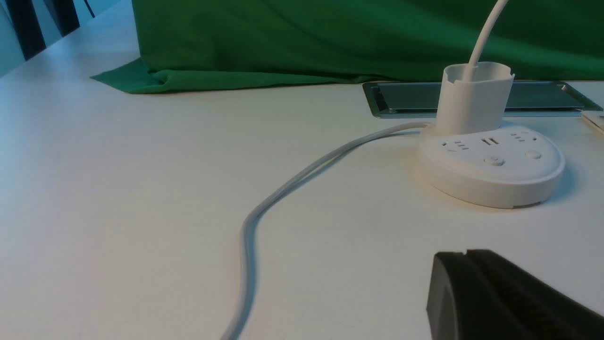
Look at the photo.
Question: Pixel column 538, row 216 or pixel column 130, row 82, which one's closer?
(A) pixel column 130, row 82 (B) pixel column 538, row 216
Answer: B

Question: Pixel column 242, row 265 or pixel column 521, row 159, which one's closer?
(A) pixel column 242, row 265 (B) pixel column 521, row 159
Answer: A

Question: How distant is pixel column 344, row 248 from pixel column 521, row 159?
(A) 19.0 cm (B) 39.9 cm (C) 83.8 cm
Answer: A

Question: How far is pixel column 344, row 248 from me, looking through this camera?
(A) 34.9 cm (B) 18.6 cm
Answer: A

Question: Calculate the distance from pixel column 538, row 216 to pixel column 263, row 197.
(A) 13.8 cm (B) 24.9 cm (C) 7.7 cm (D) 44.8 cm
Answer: B

